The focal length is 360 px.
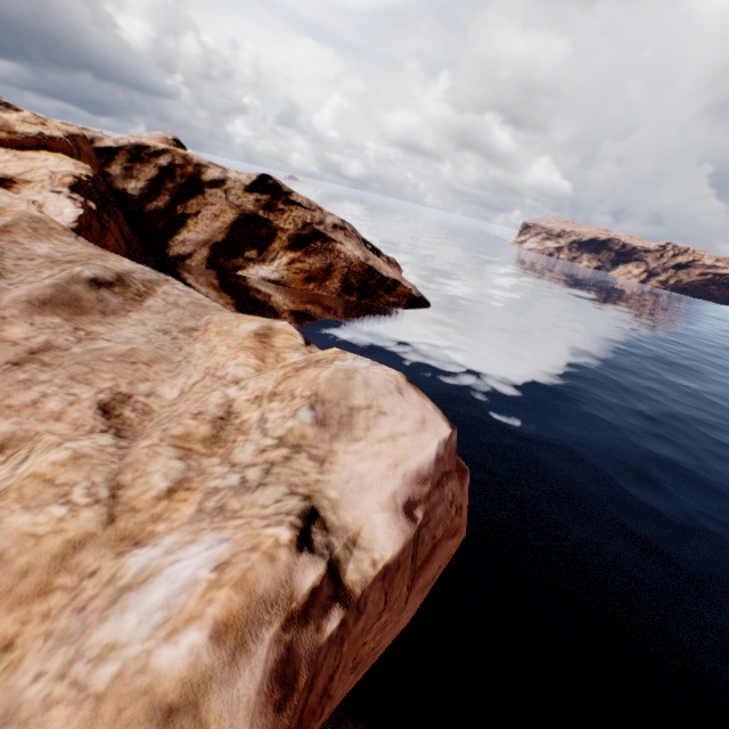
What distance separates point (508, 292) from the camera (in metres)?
61.6

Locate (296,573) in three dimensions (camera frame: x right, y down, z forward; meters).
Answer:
(-0.71, 2.18, 3.81)

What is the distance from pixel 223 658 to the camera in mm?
2990

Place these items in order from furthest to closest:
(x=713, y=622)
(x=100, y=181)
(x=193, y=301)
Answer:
1. (x=100, y=181)
2. (x=713, y=622)
3. (x=193, y=301)

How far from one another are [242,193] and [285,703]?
4104cm

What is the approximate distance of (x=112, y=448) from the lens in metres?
5.79

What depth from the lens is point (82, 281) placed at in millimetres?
8602

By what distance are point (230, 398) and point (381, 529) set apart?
3.85m

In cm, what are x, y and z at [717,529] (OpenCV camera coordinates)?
(1736, 811, 1795)

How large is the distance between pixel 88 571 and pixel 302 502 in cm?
239

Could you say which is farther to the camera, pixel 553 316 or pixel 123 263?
pixel 553 316

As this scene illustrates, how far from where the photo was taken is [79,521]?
443 centimetres

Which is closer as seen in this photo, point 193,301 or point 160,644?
point 160,644

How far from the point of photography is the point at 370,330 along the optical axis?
1238 inches

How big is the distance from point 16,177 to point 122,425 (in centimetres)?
2721

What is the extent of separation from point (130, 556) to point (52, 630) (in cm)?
79

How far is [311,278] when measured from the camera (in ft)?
123

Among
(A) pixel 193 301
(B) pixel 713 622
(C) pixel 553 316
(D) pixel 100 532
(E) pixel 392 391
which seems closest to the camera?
(D) pixel 100 532

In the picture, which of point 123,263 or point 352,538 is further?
point 123,263

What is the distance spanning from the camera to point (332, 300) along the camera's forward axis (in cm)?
3644

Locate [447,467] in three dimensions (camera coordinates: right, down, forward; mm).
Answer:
(1409, 1759, 6219)

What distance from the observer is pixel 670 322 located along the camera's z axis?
70188 millimetres

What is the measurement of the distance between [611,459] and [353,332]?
19.6 meters
